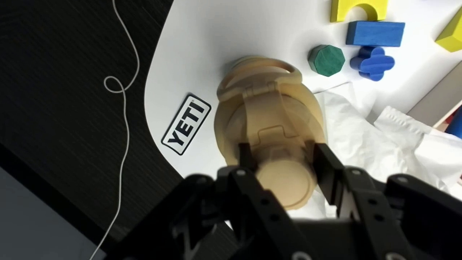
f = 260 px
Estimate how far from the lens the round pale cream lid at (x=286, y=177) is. 15.6 centimeters.
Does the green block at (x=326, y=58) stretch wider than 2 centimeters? Yes.
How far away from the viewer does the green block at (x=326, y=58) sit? 34.5 centimeters.
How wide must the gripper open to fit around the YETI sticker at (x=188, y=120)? 4.3 centimeters.
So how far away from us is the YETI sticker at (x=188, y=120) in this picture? 43.2 centimeters.
